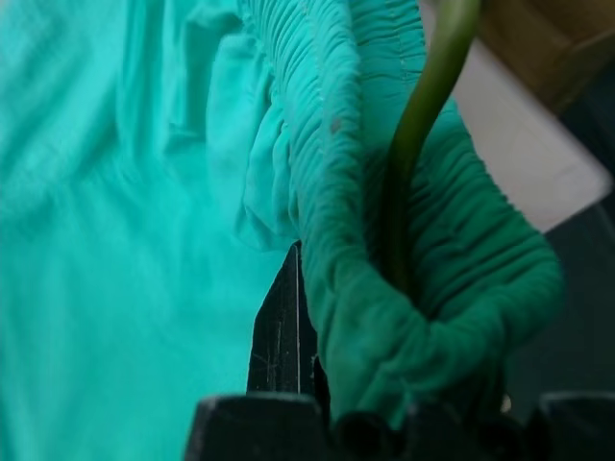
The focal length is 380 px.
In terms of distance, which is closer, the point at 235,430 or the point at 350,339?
the point at 235,430

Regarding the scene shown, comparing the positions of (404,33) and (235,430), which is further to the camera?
(404,33)

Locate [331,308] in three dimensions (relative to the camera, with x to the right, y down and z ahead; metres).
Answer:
(0.005, 0.017, 0.080)

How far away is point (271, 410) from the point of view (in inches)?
2.03

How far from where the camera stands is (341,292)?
0.079 metres

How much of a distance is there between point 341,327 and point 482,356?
30 mm

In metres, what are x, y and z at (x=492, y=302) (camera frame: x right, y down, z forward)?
(0.042, 0.016, 0.085)

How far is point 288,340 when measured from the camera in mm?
78

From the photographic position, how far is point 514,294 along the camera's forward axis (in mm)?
85

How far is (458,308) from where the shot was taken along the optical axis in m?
0.088

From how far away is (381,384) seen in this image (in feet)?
0.244

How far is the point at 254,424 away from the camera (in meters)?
0.050

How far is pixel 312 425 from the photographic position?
51 millimetres

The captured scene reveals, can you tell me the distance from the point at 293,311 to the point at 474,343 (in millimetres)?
38

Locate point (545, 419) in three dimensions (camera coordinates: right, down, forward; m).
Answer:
(0.033, 0.026, 0.052)

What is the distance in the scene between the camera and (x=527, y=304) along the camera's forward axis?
0.084 metres

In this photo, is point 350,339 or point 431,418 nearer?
point 431,418

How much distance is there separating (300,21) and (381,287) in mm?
69

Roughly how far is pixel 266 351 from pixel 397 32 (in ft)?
0.270

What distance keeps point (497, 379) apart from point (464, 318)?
0.015 metres

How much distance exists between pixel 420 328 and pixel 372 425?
25 mm
